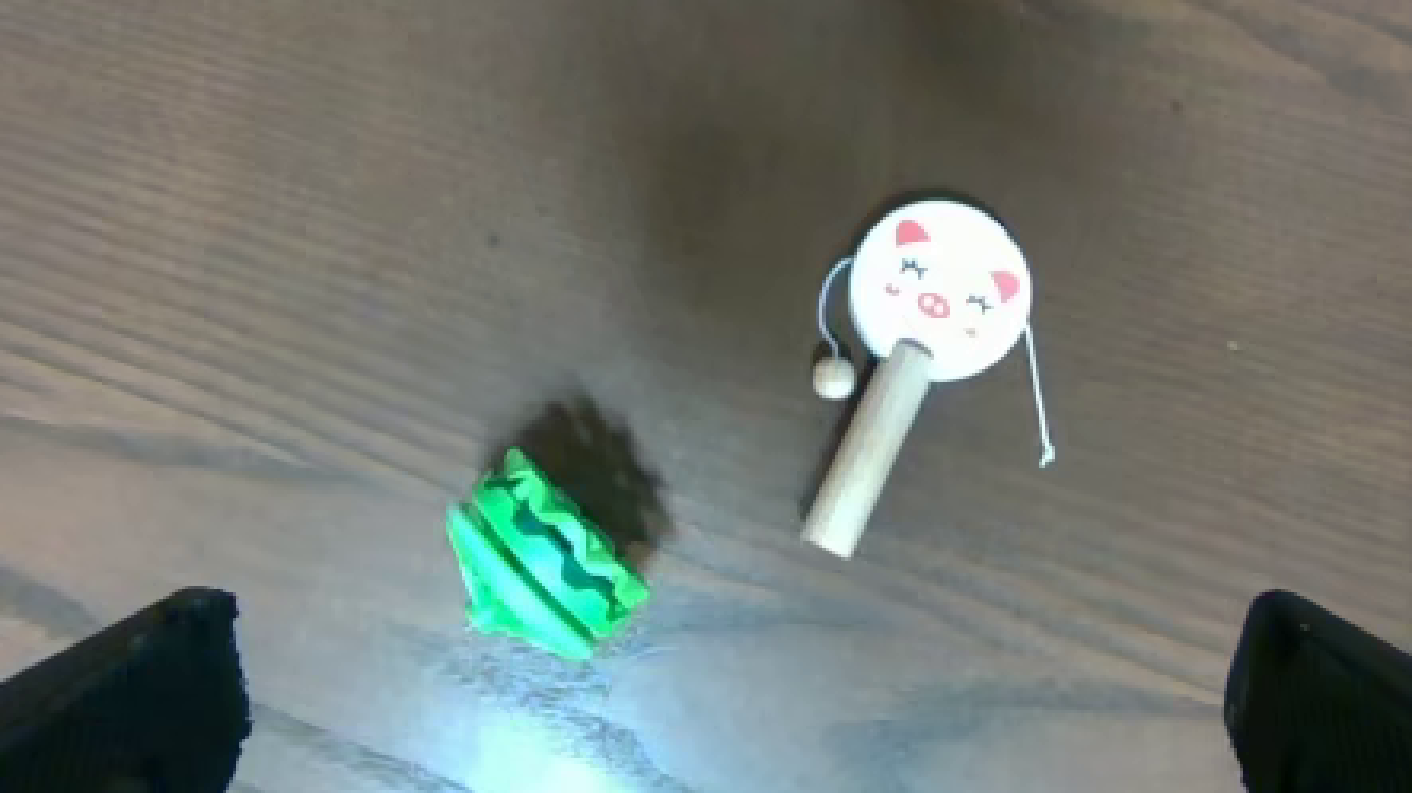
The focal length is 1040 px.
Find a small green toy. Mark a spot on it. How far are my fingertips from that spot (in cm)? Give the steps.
Where the fingertips would meet: pixel (711, 648), depth ≈ 9.5 cm
Small green toy: pixel (549, 558), depth ≈ 23.8 cm
Ahead = object depth − fingertip depth = 23.8 − 9.5 = 14.3 cm
Right of the fingertips ≈ -3.9 cm
Down from the fingertips ≈ 3.0 cm
Straight-line distance = √(ahead² + right² + down²) = √(14.3² + (-3.9)² + 3.0²) = 15.1 cm
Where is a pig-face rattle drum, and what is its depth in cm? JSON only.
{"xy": [922, 358], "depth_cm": 28.2}
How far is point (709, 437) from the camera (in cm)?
29.0
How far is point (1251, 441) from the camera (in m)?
0.292
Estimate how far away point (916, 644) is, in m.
0.283
